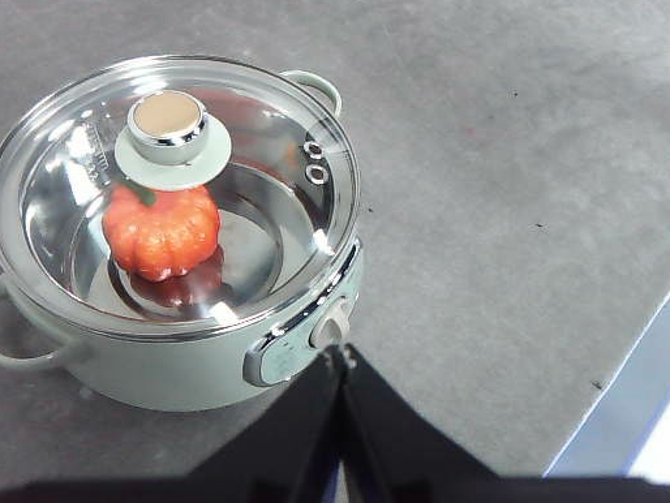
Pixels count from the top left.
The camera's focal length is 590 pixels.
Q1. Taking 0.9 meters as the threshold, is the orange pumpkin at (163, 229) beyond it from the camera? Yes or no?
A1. no

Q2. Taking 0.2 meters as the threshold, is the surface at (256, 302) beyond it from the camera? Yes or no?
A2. yes

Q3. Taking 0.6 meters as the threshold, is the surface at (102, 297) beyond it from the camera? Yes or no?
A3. no

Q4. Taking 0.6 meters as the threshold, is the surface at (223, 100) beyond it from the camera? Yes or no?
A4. no

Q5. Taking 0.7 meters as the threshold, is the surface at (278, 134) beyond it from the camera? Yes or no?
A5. no

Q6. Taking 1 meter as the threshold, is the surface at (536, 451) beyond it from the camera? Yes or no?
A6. no

